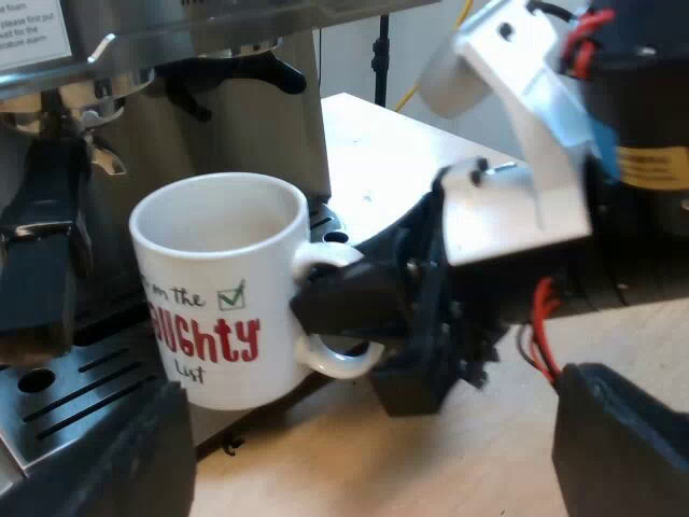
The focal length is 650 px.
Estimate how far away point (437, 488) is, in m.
0.372
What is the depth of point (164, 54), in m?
0.273
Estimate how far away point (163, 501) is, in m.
0.103
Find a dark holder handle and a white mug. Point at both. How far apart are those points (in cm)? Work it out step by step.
Dark holder handle: pixel (43, 237), depth ~ 21.8 cm
White mug: pixel (221, 285), depth ~ 28.0 cm
Difference in the image plane ~ 4.9 cm
Depth difference = 28.0 - 21.8 = 6.2 cm
Straight-line distance = sqrt(difference in the image plane**2 + depth difference**2) = sqrt(4.9**2 + 6.2**2) = 7.9 cm
